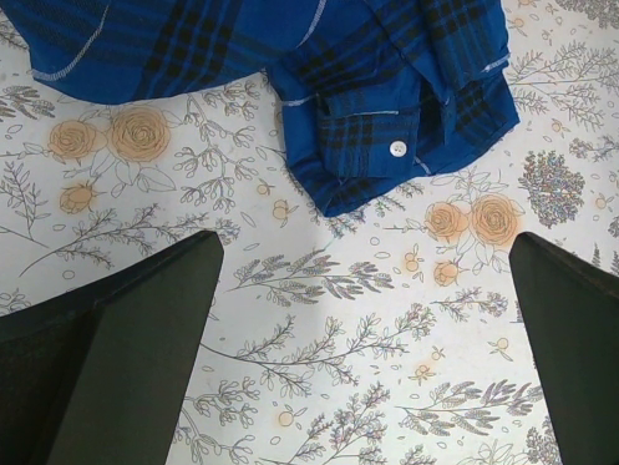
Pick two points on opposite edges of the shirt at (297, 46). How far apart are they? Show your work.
Physical span ≈ 25.5 cm
Endpoints: (30, 46), (506, 46)
Span in pixels = 506 − 30 = 476 px
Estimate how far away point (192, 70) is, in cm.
25.8
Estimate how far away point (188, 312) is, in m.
0.125
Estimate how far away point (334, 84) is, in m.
0.299
